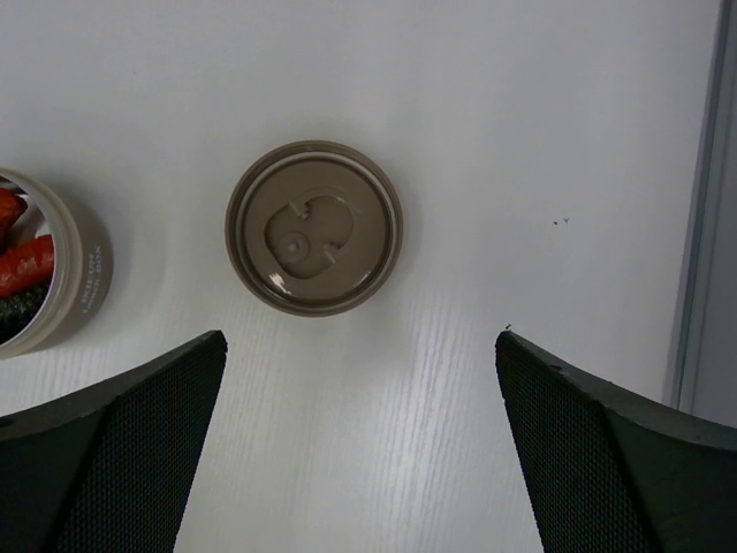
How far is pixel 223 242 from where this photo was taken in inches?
12.26

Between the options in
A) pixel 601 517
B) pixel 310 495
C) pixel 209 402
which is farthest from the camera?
pixel 310 495

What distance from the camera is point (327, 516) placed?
0.304m

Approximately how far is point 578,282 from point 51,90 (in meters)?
0.395

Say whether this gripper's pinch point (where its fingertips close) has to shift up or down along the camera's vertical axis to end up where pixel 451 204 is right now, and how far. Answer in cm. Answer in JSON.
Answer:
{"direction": "up", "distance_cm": 7.3}

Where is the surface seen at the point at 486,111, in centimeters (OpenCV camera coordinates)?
(8.4, -12.0, 32.0)

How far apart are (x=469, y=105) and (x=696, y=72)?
169 millimetres

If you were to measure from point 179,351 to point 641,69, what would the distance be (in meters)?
0.365

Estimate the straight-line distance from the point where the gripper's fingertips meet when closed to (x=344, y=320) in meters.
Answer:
0.162

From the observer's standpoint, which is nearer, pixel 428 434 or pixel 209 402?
pixel 209 402

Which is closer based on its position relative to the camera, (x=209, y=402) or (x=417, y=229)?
(x=209, y=402)

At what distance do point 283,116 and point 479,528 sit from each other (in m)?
0.315

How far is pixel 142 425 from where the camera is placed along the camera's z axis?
9.5cm

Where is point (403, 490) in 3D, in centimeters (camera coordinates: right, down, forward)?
(2.4, 14.3, 30.6)

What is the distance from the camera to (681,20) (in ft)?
1.071

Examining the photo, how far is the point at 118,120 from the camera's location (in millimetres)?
314

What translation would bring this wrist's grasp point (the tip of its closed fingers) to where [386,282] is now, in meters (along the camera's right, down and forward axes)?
(0.016, -0.018, 0.163)

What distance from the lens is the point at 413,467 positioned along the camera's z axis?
307 millimetres

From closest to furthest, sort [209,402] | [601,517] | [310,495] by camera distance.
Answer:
[601,517] → [209,402] → [310,495]

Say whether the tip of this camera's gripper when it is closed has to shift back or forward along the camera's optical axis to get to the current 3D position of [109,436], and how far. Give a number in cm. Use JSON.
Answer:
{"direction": "back", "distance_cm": 6.6}

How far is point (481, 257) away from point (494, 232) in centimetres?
2.0

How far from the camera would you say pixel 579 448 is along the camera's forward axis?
0.094 m

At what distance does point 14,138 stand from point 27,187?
8.0 cm

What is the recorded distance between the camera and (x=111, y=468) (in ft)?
0.275

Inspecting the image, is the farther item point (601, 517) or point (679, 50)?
point (679, 50)

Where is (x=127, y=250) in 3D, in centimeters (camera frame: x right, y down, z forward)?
(-16.7, -2.1, 31.0)

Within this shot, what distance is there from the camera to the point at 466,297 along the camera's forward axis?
313 millimetres
